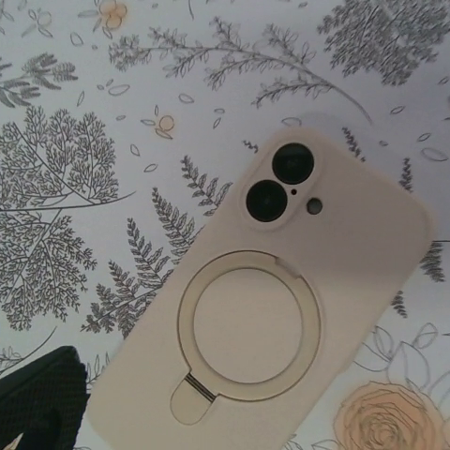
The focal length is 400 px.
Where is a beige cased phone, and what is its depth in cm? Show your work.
Location: (274, 300)
Endpoints: (180, 263), (338, 373)
Size in the image = √((338 − 180)² + (373 − 263)²) = 193 px
Physical size ≈ 7.5 cm
Distance from the camera = focal length × physical size ÷ size in the image = 400 × 7.5 ÷ 193 = 15.5 cm
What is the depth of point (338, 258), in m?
0.15
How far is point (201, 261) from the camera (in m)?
0.16
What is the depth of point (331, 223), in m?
0.15
